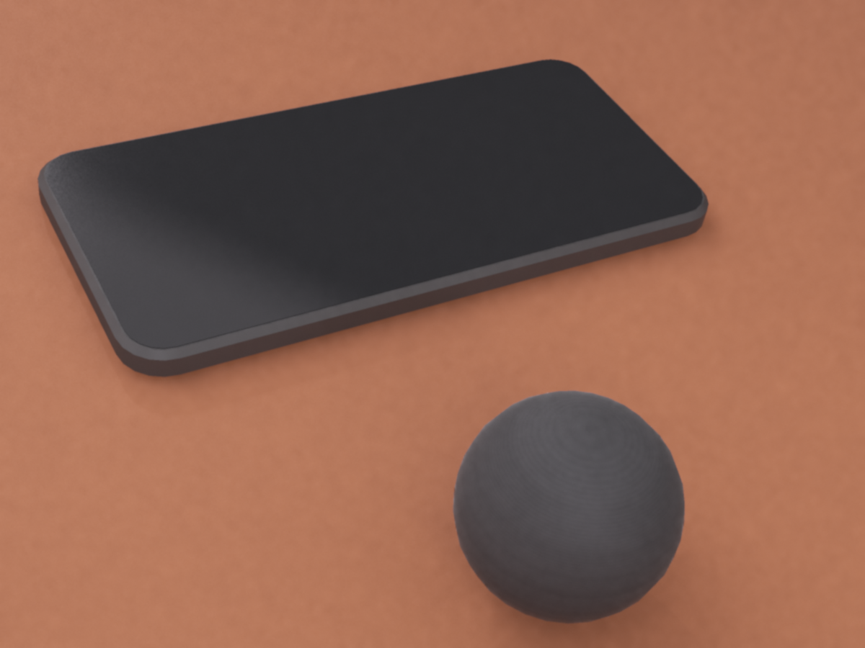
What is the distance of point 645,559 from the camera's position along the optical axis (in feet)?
0.783

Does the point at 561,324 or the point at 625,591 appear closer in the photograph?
the point at 625,591

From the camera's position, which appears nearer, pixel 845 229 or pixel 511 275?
pixel 511 275

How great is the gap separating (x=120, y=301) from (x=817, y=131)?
0.693 ft

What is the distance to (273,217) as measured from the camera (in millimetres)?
326

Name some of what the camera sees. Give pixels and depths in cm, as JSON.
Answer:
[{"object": "phone", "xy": [356, 211], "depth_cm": 33.1}]

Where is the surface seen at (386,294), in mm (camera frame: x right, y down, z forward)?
(-11, -7, 311)

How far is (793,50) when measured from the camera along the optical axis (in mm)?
429

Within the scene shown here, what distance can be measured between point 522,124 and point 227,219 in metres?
0.089

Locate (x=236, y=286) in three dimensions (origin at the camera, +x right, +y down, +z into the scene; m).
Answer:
(-0.044, -0.008, 0.306)

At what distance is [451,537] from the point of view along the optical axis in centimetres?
27.3

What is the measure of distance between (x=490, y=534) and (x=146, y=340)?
0.094 metres

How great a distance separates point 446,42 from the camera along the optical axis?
16.02 inches

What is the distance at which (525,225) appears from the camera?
335 millimetres

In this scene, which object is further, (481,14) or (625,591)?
(481,14)

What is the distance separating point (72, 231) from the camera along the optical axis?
1.028ft

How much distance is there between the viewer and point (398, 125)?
14.14 inches
